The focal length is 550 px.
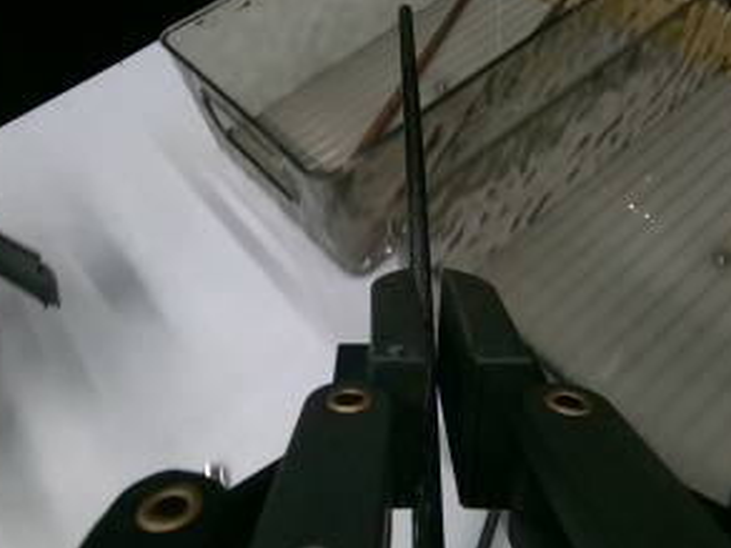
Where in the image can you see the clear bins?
[644,261]

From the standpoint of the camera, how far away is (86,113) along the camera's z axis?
0.393 m

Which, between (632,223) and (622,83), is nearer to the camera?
(622,83)

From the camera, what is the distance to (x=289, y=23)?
0.333 metres

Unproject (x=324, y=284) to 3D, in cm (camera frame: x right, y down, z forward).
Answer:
(-2.1, 0.5, 27.8)

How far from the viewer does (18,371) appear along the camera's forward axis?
281mm

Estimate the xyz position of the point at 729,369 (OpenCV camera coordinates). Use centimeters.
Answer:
(14.9, 3.9, 21.9)

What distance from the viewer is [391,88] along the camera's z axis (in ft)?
1.143

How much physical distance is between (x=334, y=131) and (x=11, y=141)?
0.240 metres

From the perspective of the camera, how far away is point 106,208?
336 millimetres

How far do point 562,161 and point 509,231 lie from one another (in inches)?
1.60

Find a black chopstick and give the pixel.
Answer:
[411,133]

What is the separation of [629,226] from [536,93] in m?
0.080

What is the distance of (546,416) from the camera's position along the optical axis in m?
0.066

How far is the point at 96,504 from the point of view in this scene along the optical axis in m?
0.236

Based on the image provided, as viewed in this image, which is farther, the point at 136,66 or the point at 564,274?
the point at 136,66

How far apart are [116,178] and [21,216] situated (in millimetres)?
63

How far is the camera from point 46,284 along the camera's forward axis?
236 mm

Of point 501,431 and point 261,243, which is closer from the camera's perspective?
point 501,431
